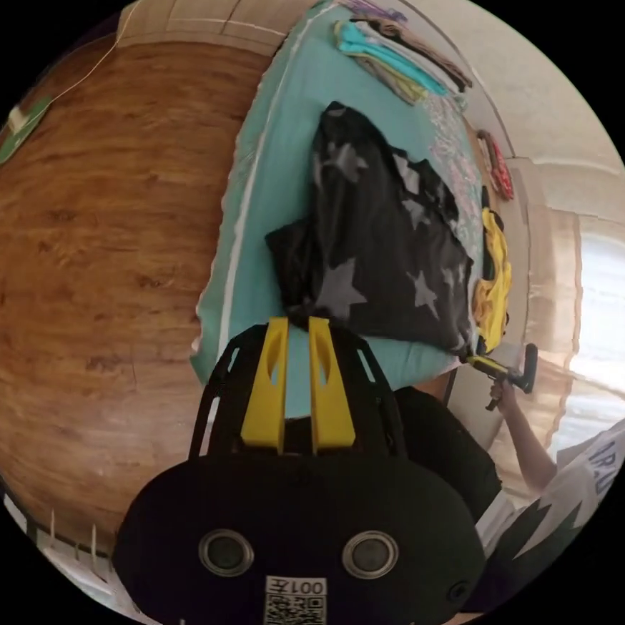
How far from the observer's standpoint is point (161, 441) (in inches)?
23.36

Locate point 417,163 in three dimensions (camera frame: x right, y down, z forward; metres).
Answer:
(0.232, -0.329, 0.338)

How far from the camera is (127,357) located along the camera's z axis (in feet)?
1.716

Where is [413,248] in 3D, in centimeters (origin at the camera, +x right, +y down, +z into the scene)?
(17.2, -10.9, 30.9)

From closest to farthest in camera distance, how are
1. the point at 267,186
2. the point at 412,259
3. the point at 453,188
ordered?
the point at 267,186, the point at 412,259, the point at 453,188

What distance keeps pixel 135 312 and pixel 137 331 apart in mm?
66

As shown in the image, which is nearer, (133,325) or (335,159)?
(335,159)

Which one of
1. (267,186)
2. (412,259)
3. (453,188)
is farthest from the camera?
(453,188)

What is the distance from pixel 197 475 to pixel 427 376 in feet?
1.557

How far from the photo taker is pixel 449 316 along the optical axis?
37.2 centimetres

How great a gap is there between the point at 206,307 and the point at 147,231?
1.818 feet

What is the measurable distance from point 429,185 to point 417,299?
280 mm

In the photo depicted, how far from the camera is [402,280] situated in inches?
11.17

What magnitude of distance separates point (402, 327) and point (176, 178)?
0.867 meters

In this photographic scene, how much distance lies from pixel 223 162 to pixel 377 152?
26.83 inches

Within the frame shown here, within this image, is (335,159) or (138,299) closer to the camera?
(335,159)

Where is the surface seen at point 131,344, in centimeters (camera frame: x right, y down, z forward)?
(-64.1, 10.6, 53.1)

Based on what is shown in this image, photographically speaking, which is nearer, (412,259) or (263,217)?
(263,217)

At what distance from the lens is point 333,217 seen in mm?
221

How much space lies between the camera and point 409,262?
297mm

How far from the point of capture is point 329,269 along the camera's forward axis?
216mm

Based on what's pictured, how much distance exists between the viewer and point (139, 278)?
533mm

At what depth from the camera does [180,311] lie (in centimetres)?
62.5
